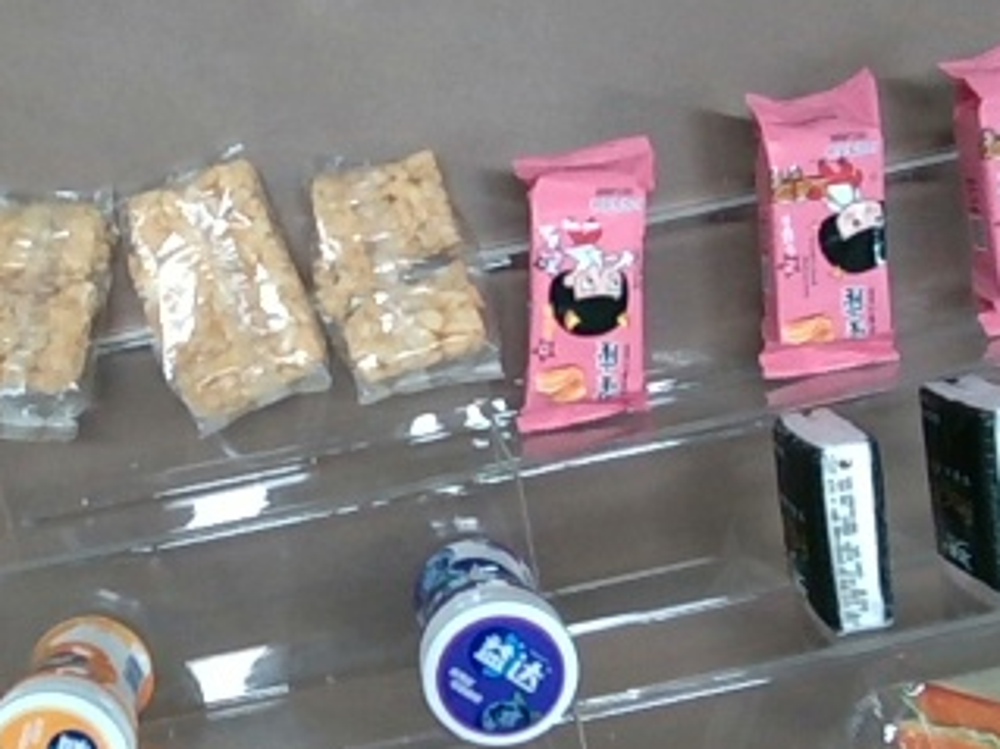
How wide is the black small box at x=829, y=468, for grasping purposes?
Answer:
0.038 meters
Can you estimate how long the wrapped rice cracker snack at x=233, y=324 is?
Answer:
0.113 meters
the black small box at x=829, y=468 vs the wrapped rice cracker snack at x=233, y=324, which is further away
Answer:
The wrapped rice cracker snack
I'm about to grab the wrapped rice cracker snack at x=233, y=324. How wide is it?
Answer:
0.070 meters
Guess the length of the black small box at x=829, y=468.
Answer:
0.083 meters
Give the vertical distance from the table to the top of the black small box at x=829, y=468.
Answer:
0.147 meters
